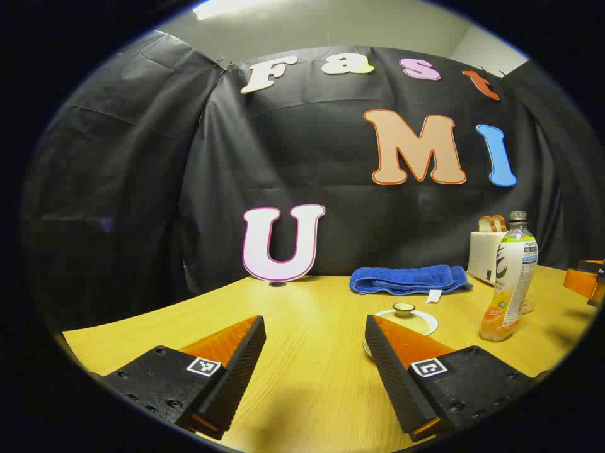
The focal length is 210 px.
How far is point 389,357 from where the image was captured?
80 millimetres

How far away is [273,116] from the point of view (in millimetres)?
699

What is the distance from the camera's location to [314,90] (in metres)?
0.65

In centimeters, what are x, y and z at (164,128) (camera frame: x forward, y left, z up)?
(54.2, 53.2, 42.0)

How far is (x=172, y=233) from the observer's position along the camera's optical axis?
0.63 meters

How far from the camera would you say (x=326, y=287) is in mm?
532

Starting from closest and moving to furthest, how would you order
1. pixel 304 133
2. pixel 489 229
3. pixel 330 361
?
pixel 330 361 → pixel 489 229 → pixel 304 133

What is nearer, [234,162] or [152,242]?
[152,242]

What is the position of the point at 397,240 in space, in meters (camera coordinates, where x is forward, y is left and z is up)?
(0.600, -0.306, -0.052)

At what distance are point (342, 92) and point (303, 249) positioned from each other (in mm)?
700

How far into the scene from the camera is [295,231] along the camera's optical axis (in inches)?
27.53

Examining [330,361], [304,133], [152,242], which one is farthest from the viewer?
[304,133]

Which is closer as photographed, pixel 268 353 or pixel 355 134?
pixel 268 353

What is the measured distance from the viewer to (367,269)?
0.58 m

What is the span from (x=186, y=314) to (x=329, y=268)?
0.49 m

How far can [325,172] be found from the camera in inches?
25.84

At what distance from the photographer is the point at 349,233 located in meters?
0.65

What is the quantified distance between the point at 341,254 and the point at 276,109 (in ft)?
2.28

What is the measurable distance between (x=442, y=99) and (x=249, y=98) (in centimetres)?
84.1

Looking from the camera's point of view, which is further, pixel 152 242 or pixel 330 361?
pixel 152 242

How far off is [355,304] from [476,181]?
0.61 meters

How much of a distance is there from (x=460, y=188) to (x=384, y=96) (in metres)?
0.48

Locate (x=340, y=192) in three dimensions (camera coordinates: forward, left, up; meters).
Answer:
(0.647, -0.125, 0.127)
